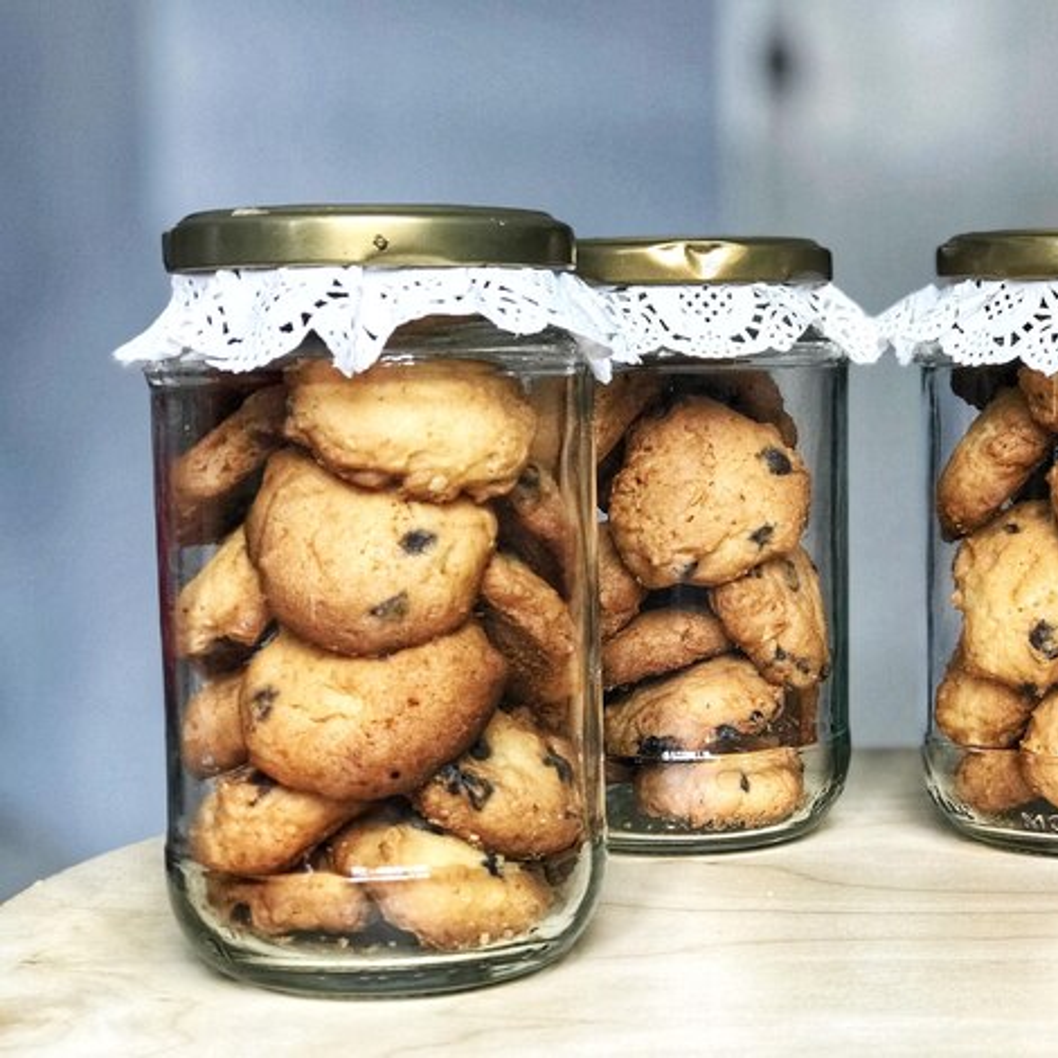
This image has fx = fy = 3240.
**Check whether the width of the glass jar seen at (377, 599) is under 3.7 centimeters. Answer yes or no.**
no

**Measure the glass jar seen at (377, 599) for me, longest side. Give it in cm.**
15.7

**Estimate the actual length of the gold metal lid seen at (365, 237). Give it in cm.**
7.9

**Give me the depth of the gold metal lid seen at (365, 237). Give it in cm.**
62.8

